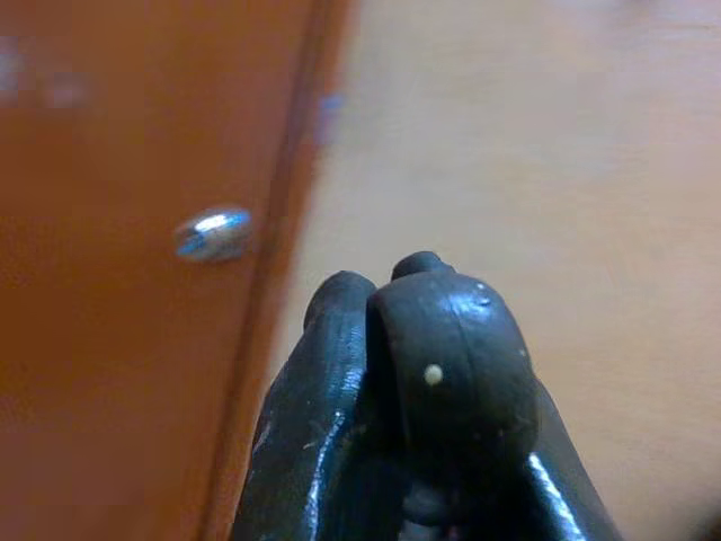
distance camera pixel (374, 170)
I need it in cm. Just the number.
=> 47.3
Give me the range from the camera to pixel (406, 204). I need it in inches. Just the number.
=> 18.3
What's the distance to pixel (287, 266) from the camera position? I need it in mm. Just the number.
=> 516
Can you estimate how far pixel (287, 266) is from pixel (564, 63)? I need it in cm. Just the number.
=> 33.9
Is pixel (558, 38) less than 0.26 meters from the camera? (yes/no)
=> no
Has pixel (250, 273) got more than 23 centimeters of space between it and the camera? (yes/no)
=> yes
